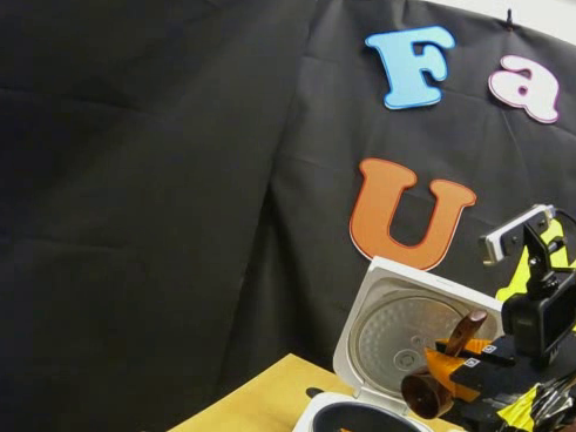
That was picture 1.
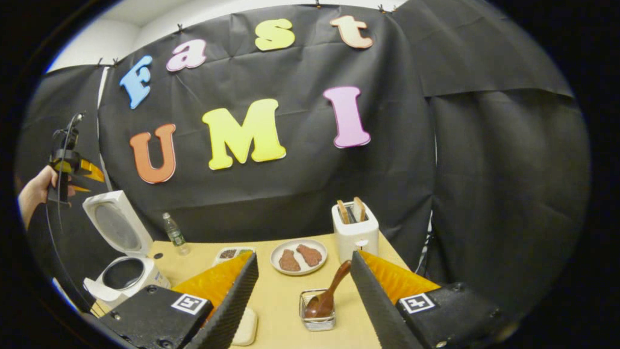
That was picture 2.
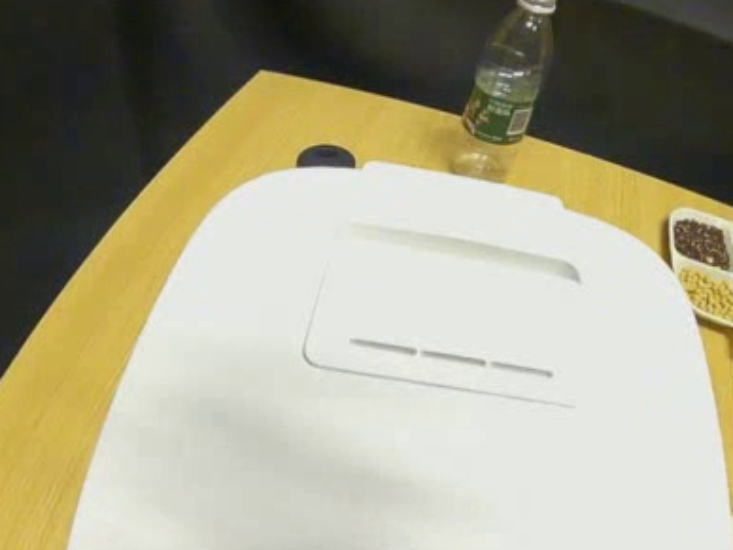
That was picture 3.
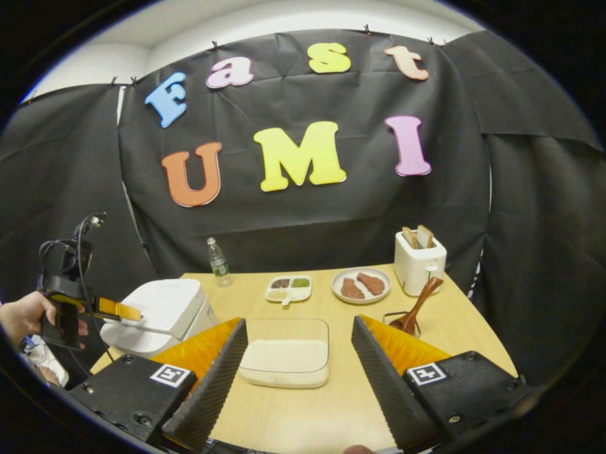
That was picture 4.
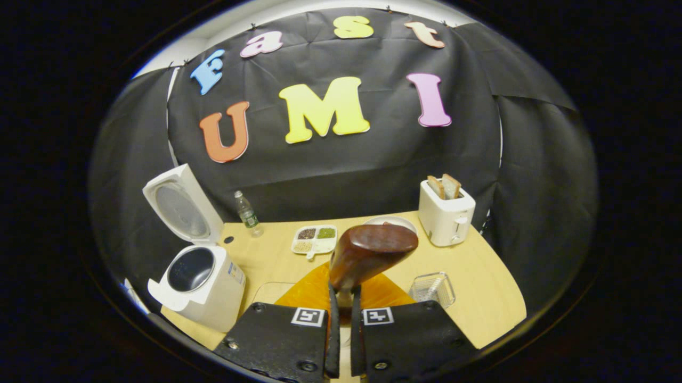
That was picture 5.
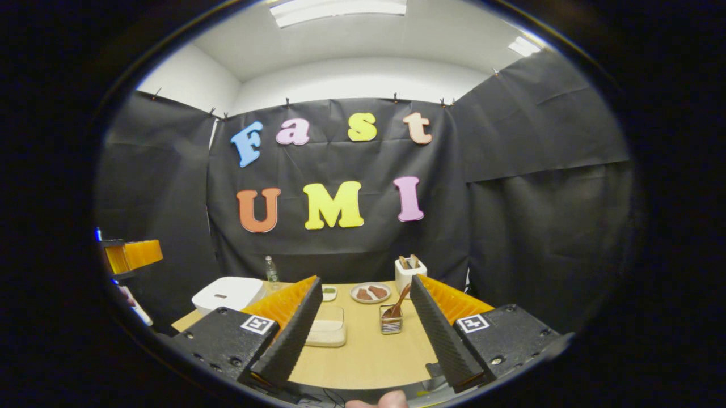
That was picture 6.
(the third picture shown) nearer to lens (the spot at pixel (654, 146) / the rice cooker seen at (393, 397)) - The rice cooker seen at (393, 397)
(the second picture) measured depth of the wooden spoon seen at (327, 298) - 12.9 inches
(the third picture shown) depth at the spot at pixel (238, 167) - 20.8 inches
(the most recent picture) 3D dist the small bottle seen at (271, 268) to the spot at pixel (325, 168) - 30.5 inches
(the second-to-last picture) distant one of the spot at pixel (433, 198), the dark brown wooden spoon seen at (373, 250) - The spot at pixel (433, 198)
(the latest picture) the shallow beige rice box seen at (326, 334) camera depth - 17.4 inches
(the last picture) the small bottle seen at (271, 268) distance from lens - 34.3 inches
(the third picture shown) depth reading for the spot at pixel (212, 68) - 27.4 inches
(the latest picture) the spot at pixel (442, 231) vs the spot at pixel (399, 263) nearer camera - The spot at pixel (399, 263)
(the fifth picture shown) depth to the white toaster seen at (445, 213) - 16.2 inches
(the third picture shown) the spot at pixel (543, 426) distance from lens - 7.3 inches
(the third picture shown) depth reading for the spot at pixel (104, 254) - 17.6 inches
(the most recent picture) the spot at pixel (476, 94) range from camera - 35.2 inches
